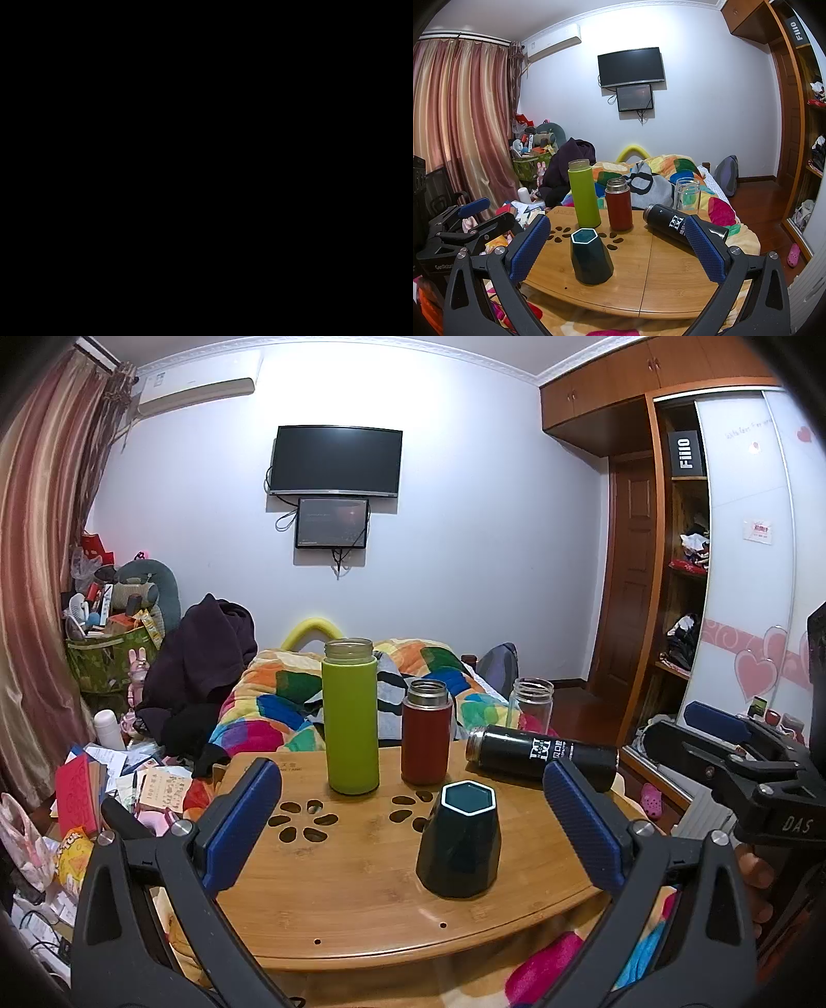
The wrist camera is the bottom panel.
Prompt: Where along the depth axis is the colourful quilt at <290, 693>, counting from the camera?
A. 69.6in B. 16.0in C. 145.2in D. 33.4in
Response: D

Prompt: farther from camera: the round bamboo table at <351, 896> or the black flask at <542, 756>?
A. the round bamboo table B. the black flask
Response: B

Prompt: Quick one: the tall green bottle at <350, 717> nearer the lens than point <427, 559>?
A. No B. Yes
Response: B

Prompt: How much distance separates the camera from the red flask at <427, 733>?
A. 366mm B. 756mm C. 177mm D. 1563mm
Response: A

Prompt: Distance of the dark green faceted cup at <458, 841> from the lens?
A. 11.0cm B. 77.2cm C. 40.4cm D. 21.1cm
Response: D

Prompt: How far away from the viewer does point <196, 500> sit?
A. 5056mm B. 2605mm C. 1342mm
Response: C

